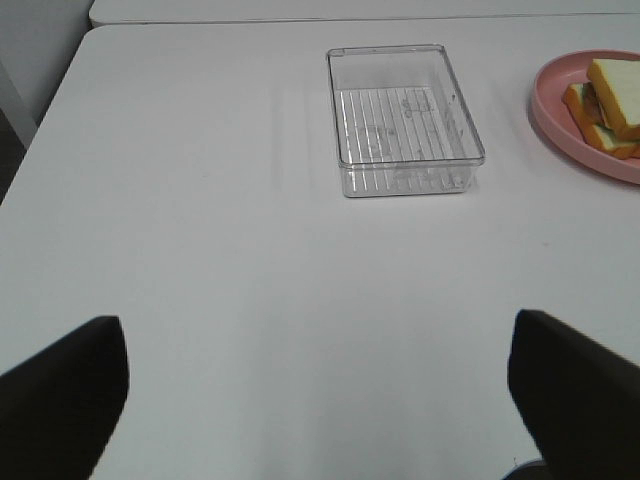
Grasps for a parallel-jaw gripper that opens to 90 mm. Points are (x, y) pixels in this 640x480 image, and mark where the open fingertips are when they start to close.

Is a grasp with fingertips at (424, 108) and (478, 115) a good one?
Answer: Yes

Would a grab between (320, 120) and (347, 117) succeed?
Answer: Yes

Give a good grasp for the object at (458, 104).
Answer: [[433, 123], [474, 117]]

